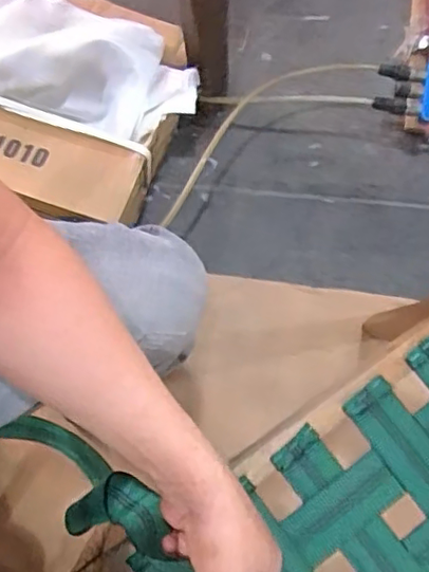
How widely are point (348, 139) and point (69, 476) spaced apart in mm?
746

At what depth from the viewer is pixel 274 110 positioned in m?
1.088

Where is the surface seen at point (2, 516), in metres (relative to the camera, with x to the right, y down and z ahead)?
(-0.331, 0.359, 0.929)

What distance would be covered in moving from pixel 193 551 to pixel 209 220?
0.695 meters

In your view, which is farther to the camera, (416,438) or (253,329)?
(253,329)

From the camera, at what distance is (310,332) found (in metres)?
1.011

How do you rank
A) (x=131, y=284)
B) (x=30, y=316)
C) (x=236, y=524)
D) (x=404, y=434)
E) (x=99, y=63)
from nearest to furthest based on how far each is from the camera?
1. (x=30, y=316)
2. (x=236, y=524)
3. (x=131, y=284)
4. (x=404, y=434)
5. (x=99, y=63)

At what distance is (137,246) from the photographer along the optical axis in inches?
19.86

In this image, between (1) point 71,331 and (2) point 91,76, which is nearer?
(1) point 71,331

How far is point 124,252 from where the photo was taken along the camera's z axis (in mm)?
494

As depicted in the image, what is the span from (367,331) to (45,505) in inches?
22.61

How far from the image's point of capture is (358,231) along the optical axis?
108.7cm

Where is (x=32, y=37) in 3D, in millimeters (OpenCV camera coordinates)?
(-287, -390, 924)

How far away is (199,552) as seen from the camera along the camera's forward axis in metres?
0.444

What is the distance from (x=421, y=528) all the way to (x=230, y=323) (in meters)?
0.515

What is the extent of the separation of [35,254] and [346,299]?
71.7cm

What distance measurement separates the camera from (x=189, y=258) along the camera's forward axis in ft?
1.719

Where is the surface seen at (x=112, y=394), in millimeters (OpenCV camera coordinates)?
(-71, 75, 419)

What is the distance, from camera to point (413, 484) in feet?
1.815

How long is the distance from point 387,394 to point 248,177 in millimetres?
599

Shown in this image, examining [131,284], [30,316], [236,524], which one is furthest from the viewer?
[131,284]

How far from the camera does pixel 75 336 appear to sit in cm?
40.0

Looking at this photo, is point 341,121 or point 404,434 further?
point 341,121
